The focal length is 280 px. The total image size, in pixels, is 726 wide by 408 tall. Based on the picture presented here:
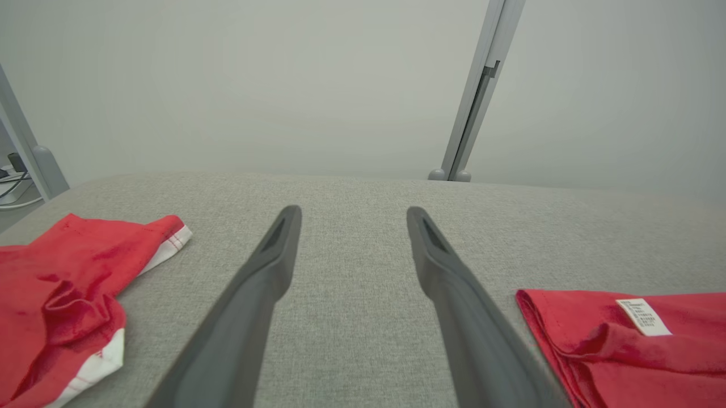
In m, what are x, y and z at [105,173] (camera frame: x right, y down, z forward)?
(-0.631, -0.059, 0.657)

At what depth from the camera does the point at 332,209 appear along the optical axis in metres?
0.309

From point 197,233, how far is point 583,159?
0.866m

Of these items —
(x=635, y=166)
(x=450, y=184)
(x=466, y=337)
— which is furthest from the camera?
(x=635, y=166)

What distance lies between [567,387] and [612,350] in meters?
0.036

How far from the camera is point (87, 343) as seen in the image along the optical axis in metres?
0.161

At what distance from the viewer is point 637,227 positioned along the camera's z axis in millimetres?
336

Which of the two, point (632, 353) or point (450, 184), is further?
point (450, 184)

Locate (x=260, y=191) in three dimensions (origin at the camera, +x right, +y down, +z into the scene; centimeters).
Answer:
(-12.2, -0.7, 33.3)

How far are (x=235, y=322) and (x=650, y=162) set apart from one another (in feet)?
3.450

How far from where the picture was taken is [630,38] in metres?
0.538

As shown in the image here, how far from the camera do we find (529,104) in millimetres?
615

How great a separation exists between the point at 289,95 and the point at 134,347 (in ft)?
1.689

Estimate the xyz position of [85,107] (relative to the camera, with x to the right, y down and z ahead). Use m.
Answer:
(-0.593, -0.195, 0.565)

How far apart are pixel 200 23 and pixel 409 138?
475mm

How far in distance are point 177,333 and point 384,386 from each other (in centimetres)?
13.7

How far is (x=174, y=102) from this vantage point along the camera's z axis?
0.573 m

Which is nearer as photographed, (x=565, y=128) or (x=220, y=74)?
(x=220, y=74)

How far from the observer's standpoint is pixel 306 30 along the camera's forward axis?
513 mm

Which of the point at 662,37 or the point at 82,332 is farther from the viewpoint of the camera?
the point at 662,37

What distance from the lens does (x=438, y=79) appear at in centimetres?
57.6

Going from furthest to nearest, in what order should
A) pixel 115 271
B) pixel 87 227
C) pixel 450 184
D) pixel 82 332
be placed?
1. pixel 450 184
2. pixel 87 227
3. pixel 115 271
4. pixel 82 332

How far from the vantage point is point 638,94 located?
607mm
